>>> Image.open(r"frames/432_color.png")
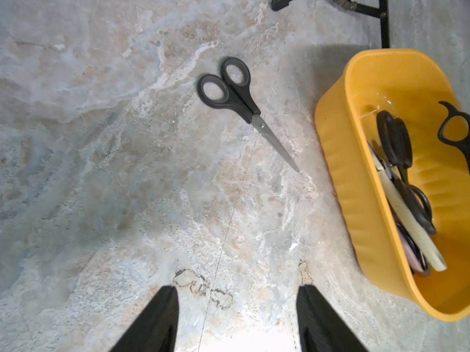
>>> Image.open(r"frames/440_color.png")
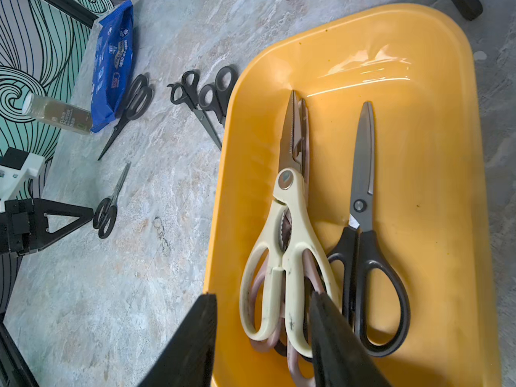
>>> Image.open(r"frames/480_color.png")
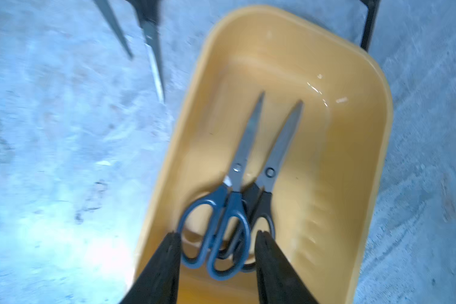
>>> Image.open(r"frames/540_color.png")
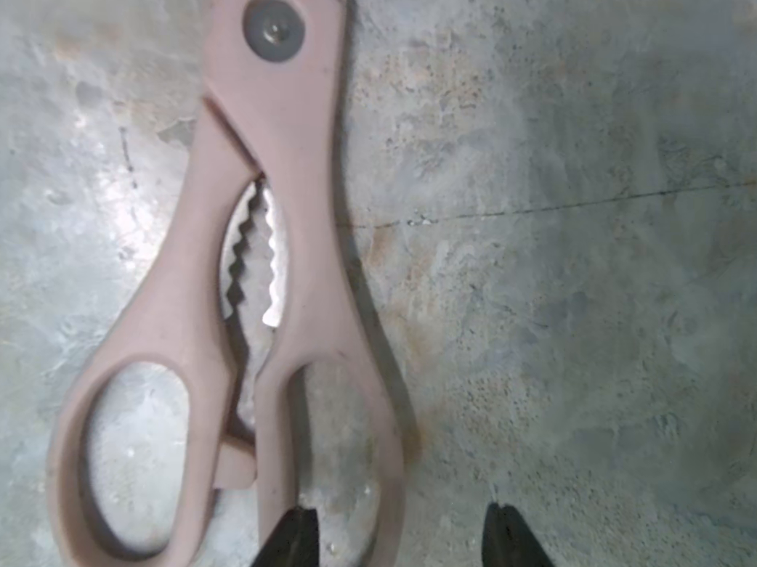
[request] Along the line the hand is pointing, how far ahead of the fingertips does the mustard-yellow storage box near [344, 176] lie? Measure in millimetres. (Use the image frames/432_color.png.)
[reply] 135 mm
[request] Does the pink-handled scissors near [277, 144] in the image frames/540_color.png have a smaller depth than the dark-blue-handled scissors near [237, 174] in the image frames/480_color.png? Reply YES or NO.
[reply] YES
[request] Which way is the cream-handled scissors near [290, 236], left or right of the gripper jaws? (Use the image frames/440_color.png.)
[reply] Right
